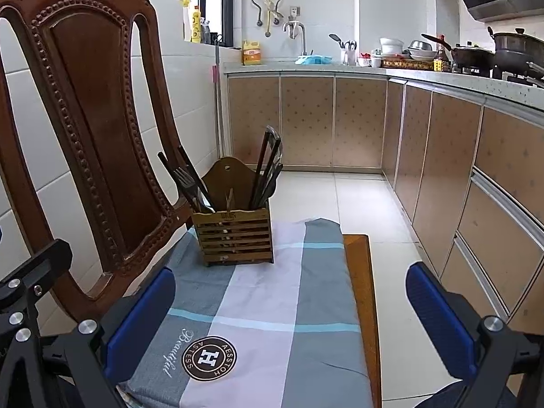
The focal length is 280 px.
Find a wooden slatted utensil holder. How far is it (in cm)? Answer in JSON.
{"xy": [232, 233], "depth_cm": 49.0}
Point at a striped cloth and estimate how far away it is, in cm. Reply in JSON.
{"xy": [294, 384], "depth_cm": 28.5}
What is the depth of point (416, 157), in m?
1.256
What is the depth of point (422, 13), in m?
1.657
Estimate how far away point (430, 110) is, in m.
1.058
